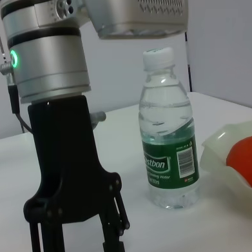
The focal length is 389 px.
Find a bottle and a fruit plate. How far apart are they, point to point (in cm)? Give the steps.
Bottle: at (169, 151), depth: about 41.4 cm
Fruit plate: at (223, 149), depth: about 48.9 cm
Difference in the image plane: about 8.0 cm
Depth difference = 48.9 - 41.4 = 7.5 cm
Straight-line distance = sqrt(difference in the image plane^2 + depth difference^2) = sqrt(8.0^2 + 7.5^2) = 11.0 cm
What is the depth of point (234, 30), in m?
0.738
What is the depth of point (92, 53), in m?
0.841
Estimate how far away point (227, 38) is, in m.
0.761
